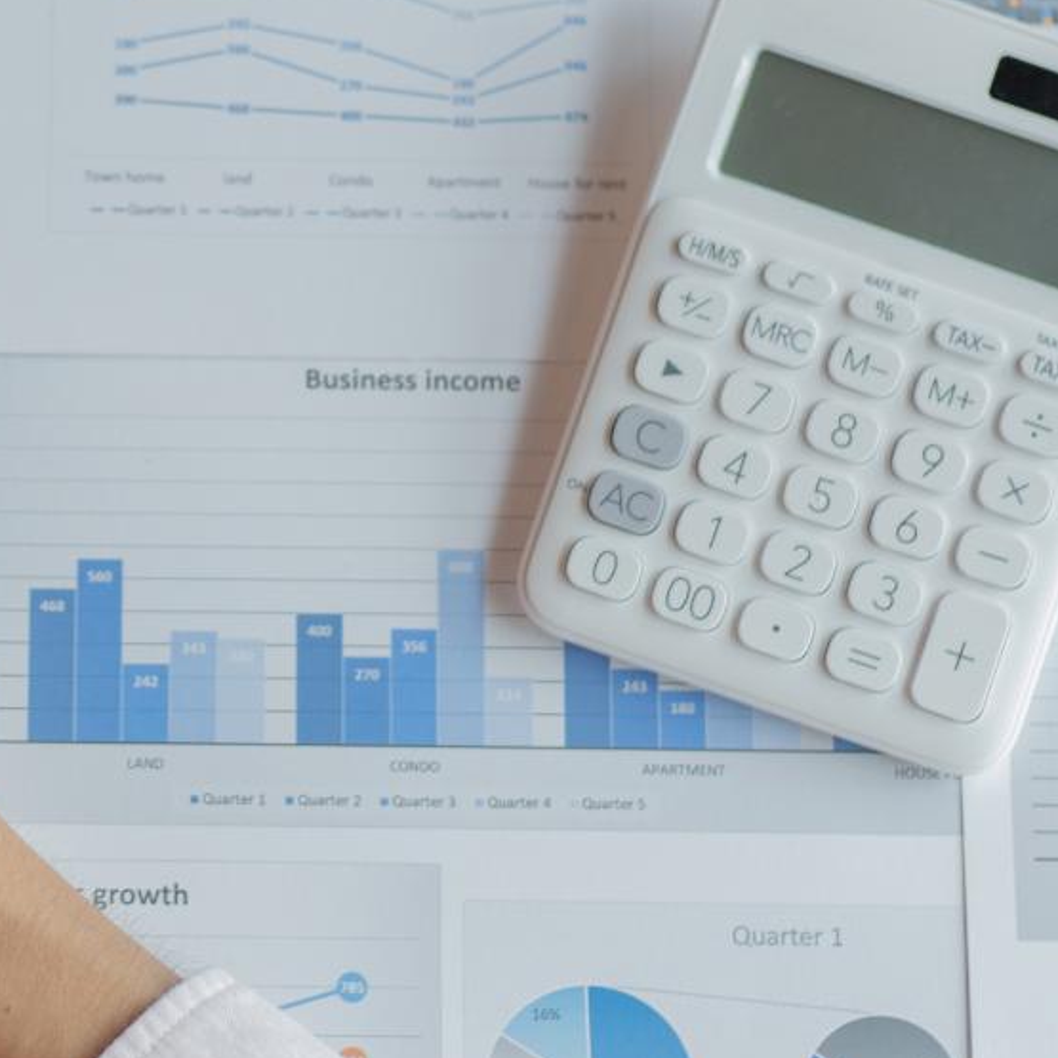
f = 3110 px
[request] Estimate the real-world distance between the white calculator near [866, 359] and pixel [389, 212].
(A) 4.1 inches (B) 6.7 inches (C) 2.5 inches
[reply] A
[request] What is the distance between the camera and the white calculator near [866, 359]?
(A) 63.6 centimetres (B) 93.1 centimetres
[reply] A
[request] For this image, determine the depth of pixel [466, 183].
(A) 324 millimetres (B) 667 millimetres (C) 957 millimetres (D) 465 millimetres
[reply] B
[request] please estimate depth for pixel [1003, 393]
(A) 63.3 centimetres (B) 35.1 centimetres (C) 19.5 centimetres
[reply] A
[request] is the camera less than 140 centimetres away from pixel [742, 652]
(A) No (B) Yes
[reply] B
